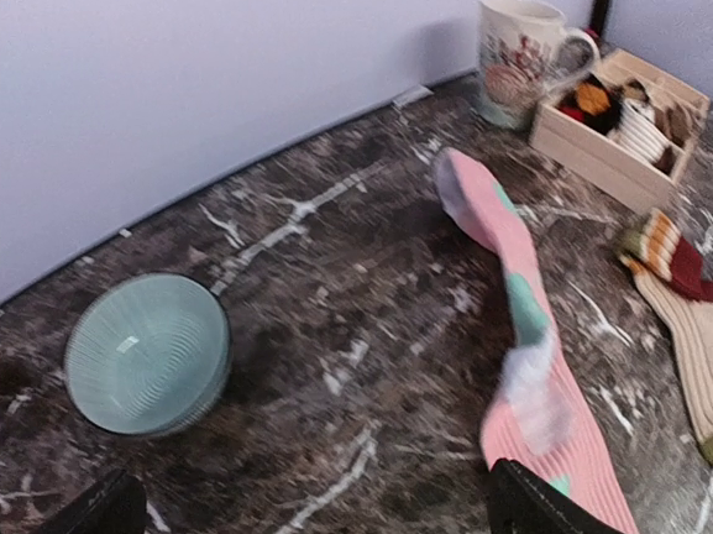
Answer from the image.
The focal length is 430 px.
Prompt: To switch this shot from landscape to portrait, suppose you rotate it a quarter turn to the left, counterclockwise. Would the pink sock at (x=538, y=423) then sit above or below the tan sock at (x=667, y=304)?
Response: below

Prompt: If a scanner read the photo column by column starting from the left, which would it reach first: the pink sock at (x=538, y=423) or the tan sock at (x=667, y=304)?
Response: the pink sock

